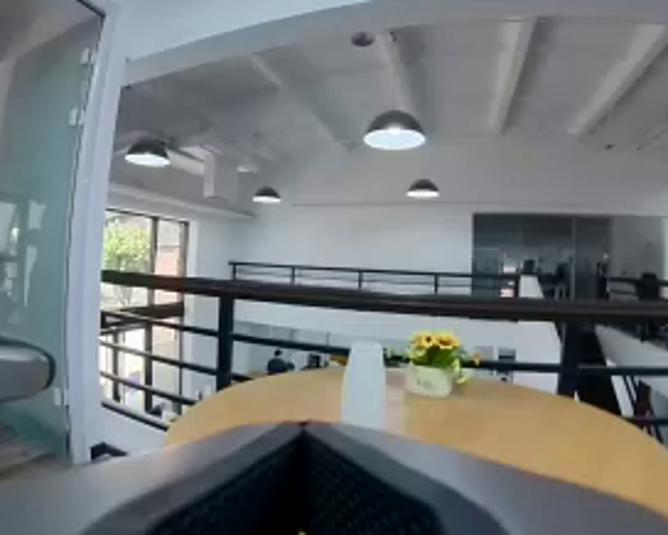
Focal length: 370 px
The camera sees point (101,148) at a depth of one hundred forty-eight centimetres.
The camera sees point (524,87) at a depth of four hundred twenty-seven centimetres.
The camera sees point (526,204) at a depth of five hundred forty centimetres.
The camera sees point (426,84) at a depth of four hundred forty-eight centimetres.
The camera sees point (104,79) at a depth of one hundred forty-four centimetres.
